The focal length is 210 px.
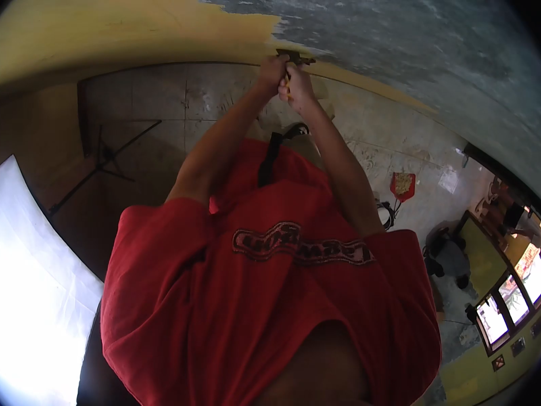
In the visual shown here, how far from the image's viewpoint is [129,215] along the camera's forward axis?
24.3cm

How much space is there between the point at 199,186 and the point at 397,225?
6.645 ft

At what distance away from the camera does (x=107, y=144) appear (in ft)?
3.431

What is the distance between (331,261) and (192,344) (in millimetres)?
178

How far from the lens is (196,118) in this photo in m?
1.168

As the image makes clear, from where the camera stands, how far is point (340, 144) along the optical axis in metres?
0.381

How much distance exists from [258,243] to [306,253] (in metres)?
0.063

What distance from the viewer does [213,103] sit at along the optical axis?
1.148 m

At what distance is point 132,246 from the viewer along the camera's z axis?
0.203 metres

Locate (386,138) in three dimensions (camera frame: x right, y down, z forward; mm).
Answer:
(872, -481, 1327)

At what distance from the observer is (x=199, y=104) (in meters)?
1.125

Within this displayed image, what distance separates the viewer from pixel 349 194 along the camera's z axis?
1.221ft

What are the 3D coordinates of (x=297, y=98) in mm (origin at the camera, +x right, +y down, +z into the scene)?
(58, -219, 396)

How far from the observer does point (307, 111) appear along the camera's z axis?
394mm

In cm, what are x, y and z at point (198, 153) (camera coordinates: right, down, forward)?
(-12.8, -8.8, 35.0)

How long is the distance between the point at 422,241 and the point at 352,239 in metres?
2.436

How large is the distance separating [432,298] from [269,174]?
342mm
